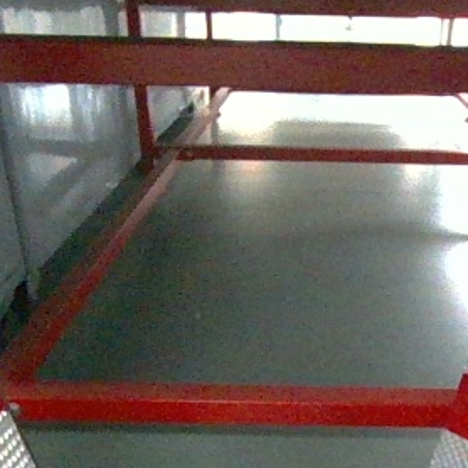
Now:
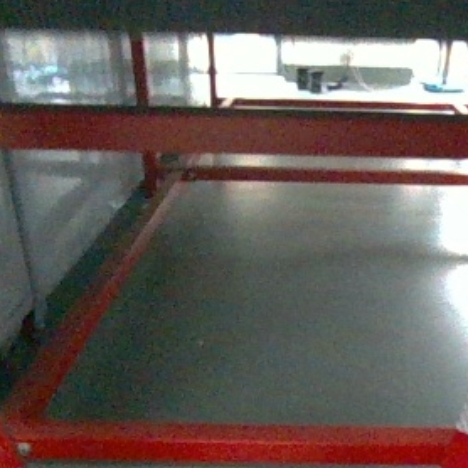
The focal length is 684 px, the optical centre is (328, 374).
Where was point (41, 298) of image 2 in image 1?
[33, 269]
